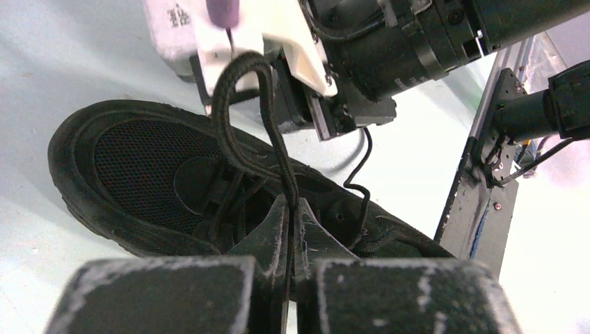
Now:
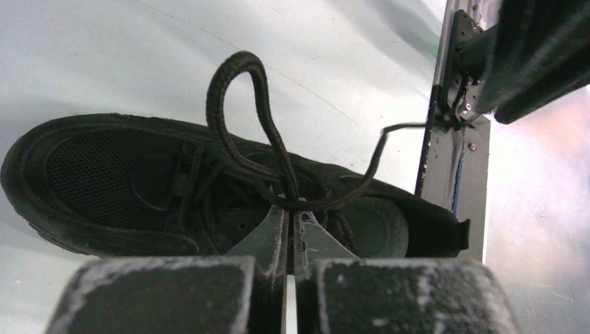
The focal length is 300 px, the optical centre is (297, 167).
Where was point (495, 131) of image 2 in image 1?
[521, 195]
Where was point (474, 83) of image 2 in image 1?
[509, 142]
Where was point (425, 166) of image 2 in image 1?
[447, 216]
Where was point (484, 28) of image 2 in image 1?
[528, 90]
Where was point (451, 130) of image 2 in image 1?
[479, 185]
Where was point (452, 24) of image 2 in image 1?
[497, 80]
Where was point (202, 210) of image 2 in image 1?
[236, 222]
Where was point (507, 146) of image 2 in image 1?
[531, 212]
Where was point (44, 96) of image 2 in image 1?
[101, 73]
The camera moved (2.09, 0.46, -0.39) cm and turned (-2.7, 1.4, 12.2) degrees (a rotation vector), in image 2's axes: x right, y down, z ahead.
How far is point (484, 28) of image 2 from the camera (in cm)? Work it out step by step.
Match in image 1: (528, 90)
Lens distortion: small
Without the rotation = (528, 90) rotated by (2.7, -1.4, -12.2) degrees = (498, 30)
Disparity in x = 498 − 484 = 14 px
Pixels from centre = 498 − 297 = 201 px
Depth = (focal length × move right − pixels from centre × move ahead) / disparity = (300 × 2.09 − 201 × (-0.39)) / 14 = (627 − (-78.39)) / 14 = 705.39 / 14 = 50.4 cm
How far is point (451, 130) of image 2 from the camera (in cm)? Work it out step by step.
Match in image 1: (479, 185)
Lens distortion: small
Without the rotation = (479, 185) rotated by (2.7, -1.4, -12.2) degrees = (468, 133)
Disparity in x = 468 − 451 = 17 px
Pixels from centre = 468 − 297 = 171 px
Depth = (focal length × move right − pixels from centre × move ahead) / disparity = (300 × 2.09 − 171 × (-0.39)) / 17 = (627 − (-66.69)) / 17 = 693.69 / 17 = 40.8 cm
